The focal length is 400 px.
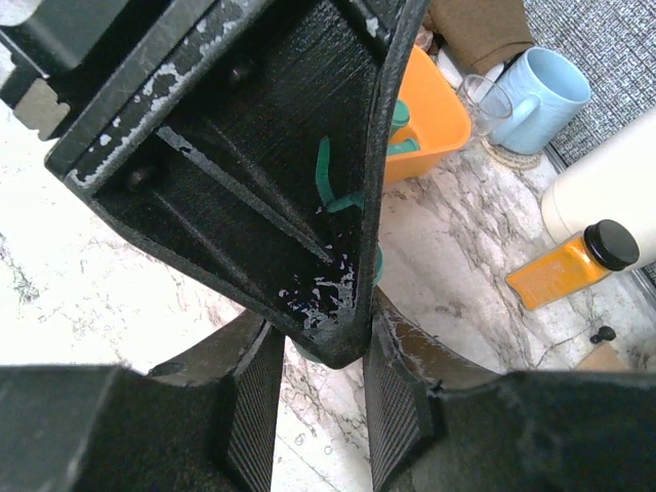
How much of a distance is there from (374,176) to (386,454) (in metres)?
0.062

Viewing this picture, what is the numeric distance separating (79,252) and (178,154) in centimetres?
25.8

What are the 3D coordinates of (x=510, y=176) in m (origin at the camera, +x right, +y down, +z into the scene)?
(0.223, -0.088, 0.493)

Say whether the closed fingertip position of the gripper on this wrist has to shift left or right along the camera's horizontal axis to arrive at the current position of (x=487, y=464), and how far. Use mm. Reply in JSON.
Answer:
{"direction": "right", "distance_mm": 23}

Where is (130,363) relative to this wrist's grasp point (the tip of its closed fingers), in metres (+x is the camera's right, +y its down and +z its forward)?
(-0.130, 0.060, 0.122)

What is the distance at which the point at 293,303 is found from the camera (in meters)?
0.105

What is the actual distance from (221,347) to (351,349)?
39mm

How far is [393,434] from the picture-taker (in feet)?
0.269

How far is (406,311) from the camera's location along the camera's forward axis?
0.359 m

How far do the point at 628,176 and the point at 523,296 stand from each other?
15.2 cm

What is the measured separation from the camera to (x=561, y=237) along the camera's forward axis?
0.449 meters

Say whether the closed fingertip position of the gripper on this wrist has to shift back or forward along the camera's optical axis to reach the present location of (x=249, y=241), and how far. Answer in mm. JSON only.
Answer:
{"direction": "back", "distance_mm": 52}

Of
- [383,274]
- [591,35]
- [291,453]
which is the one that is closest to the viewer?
[291,453]

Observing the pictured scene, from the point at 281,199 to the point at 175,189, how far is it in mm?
24

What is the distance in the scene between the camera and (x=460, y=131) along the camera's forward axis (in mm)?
404

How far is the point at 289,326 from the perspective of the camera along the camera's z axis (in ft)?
0.351

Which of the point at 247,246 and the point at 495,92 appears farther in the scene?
the point at 495,92

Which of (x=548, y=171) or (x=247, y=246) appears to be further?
(x=548, y=171)

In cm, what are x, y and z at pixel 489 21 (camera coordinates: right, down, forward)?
(18.7, -26.8, 46.9)

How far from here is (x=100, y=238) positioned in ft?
0.991

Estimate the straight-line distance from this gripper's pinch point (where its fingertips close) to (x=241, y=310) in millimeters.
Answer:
178

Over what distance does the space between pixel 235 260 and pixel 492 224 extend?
0.401 meters

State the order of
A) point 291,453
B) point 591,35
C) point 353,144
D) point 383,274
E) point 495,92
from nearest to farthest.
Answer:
point 353,144, point 291,453, point 383,274, point 495,92, point 591,35

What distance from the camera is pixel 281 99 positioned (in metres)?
0.081

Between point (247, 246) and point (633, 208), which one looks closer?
point (247, 246)

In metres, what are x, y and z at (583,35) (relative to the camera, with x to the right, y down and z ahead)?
(0.338, -0.284, 0.530)

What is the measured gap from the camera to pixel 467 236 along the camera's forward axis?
425 mm
